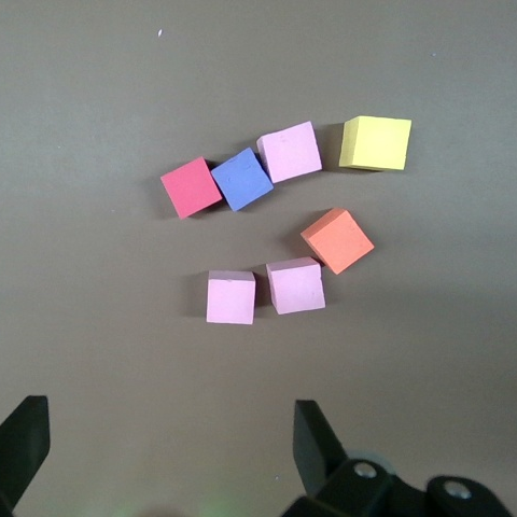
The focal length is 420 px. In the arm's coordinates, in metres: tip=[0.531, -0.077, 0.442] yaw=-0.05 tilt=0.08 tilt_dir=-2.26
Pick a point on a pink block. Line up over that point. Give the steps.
Pink block: pixel (232, 288)
Spot straight below the gripper: (206, 257)
Gap right in the picture ≈ 0.035 m
Gap up in the picture ≈ -0.031 m
Picture right, in the arm's axes = (cos(yaw), sin(yaw)) = (cos(-0.05), sin(-0.05)) = (0.999, -0.050)
Picture up, in the arm's axes = (-sin(yaw), cos(yaw)) = (0.050, 0.999)
Move = gap right · picture right + gap up · picture up = 0.035 · (0.999, -0.050) + (-0.031) · (0.050, 0.999) = (0.033, -0.033) m
Target = tip + move = (0.531, -0.077) + (0.033, -0.033) = (0.564, -0.110) m
Distance to move = √(0.033² + (-0.033)²) = 0.047 m
Lined up before the move (within 0.02 m)? 0.047 ≥ 0.02, so no
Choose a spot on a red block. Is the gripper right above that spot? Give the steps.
Red block: pixel (191, 187)
Spot straight below the gripper: (206, 257)
Gap right in the picture ≈ -0.017 m
Gap up in the picture ≈ 0.100 m
Picture right, in the arm's axes = (cos(yaw), sin(yaw)) = (cos(-0.05), sin(-0.05)) = (0.999, -0.050)
Picture up, in the arm's axes = (-sin(yaw), cos(yaw)) = (0.050, 0.999)
Move = gap right · picture right + gap up · picture up = -0.017 · (0.999, -0.050) + 0.100 · (0.050, 0.999) = (-0.012, 0.101) m
Target = tip + move = (0.531, -0.077) + (-0.012, 0.101) = (0.519, 0.024) m
Distance to move = √((-0.012)² + 0.101²) = 0.102 m
Lined up (within 0.02 m)? 0.102 ≥ 0.02, so no
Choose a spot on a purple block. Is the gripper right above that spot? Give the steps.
Purple block: pixel (294, 279)
Spot straight below the gripper: (206, 257)
Gap right in the picture ≈ 0.116 m
Gap up in the picture ≈ -0.021 m
Picture right, in the arm's axes = (cos(yaw), sin(yaw)) = (cos(-0.05), sin(-0.05)) = (0.999, -0.050)
Picture up, in the arm's axes = (-sin(yaw), cos(yaw)) = (0.050, 0.999)
Move = gap right · picture right + gap up · picture up = 0.116 · (0.999, -0.050) + (-0.021) · (0.050, 0.999) = (0.115, -0.027) m
Target = tip + move = (0.531, -0.077) + (0.115, -0.027) = (0.646, -0.104) m
Distance to move = √(0.115² + (-0.027)²) = 0.118 m
Lined up (within 0.02 m)? 0.118 ≥ 0.02, so no
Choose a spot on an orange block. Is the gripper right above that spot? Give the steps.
Orange block: pixel (335, 237)
Spot straight below the gripper: (206, 257)
Gap right in the picture ≈ 0.167 m
Gap up in the picture ≈ 0.034 m
Picture right, in the arm's axes = (cos(yaw), sin(yaw)) = (cos(-0.05), sin(-0.05)) = (0.999, -0.050)
Picture up, in the arm's axes = (-sin(yaw), cos(yaw)) = (0.050, 0.999)
Move = gap right · picture right + gap up · picture up = 0.167 · (0.999, -0.050) + 0.034 · (0.050, 0.999) = (0.169, 0.026) m
Target = tip + move = (0.531, -0.077) + (0.169, 0.026) = (0.700, -0.051) m
Distance to move = √(0.169² + 0.026²) = 0.171 m
Lined up (within 0.02 m)? 0.171 ≥ 0.02, so no
